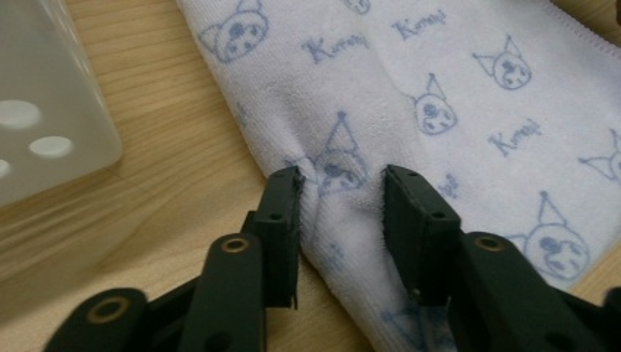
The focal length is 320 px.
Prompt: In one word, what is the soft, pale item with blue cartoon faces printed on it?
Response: Towel

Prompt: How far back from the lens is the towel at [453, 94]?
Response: I'd estimate 4.9 in.

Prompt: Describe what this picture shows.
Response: A black two-fingered gripper is pinching a pale cloth printed with blue cartoon faces on a light wooden surface, with part of a whitish plastic item with holes at the left.

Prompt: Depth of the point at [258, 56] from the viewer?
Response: I'd say 4.3 in.

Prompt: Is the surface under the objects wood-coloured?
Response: Yes, it's light wood-coloured.

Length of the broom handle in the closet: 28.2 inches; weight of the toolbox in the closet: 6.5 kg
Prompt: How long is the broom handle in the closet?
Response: The broom handle in the closet is 28.2 inches long.

